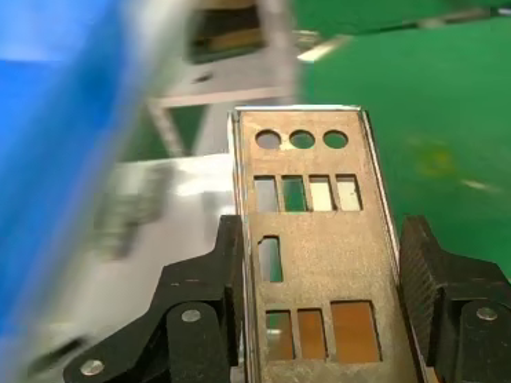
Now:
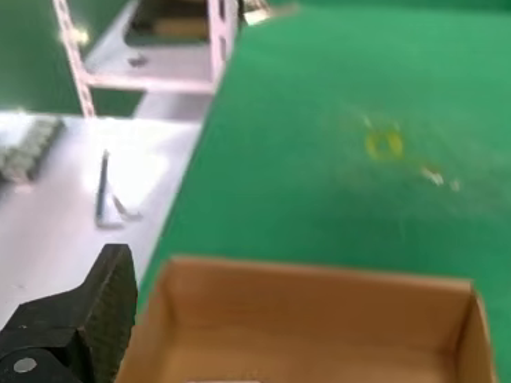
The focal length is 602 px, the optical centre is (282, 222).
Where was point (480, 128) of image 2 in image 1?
[510, 135]
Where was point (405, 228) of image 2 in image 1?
[456, 232]
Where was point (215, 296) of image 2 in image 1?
hidden
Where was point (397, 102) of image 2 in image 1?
[439, 121]
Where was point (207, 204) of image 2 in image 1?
hidden
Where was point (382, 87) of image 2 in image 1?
[425, 108]
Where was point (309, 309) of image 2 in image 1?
hidden
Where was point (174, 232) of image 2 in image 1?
hidden
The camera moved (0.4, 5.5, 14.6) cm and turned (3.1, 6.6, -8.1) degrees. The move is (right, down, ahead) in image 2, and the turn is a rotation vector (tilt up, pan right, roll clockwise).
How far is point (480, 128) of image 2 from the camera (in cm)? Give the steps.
Match in image 1: (510, 135)
Lens distortion: small
Corrected for the turn = (510, 135) rotated by (-3.1, -6.6, 8.1) degrees = (440, 197)
Parallax in y = 197 - 128 = 69 px
Pixels from centre = 197 - 222 = -25 px
Depth = (focal length * move down - pixels from centre * move ahead) / parallax = (602 * 5.5 - (-25) * 14.6) / 69 = (3311 - (-365)) / 69 = 3676 / 69 = 53.3 cm
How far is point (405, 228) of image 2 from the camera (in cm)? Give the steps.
Match in image 1: (456, 232)
Lens distortion: small
Corrected for the turn = (456, 232) rotated by (-3.1, -6.6, 8.1) degrees = (378, 283)
Parallax in y = 283 - 228 = 55 px
Pixels from centre = 283 - 222 = 61 px
Depth = (focal length * move down - pixels from centre * move ahead) / parallax = (602 * 5.5 - 61 * 14.6) / 55 = (3311 - 890.6) / 55 = 2420.4 / 55 = 44.0 cm
